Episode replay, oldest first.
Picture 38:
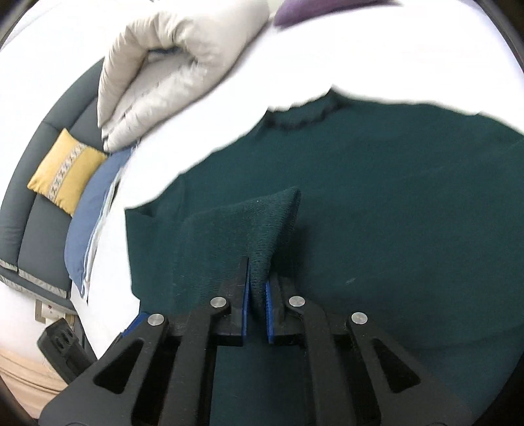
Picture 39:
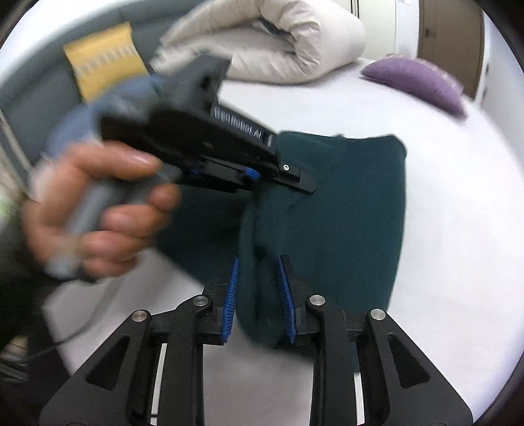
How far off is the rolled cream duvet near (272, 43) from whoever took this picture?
The rolled cream duvet near (272, 43) is at a depth of 47.1 centimeters.
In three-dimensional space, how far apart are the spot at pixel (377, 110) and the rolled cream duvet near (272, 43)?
Straight-line distance, the spot at pixel (377, 110) to the rolled cream duvet near (272, 43): 38.2 centimeters.
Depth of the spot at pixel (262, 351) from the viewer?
Seen from the camera, the spot at pixel (262, 351) lies at a depth of 15.3 centimeters.
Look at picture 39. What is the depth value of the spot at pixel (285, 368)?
The spot at pixel (285, 368) has a depth from the camera of 14.0 centimeters.
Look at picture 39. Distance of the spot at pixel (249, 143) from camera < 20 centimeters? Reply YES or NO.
YES
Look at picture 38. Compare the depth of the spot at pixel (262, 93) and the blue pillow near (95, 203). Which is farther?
Between the spot at pixel (262, 93) and the blue pillow near (95, 203), the more distant from the lens is the blue pillow near (95, 203).
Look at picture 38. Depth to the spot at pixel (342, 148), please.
The camera depth at the spot at pixel (342, 148) is 16.9 centimeters.
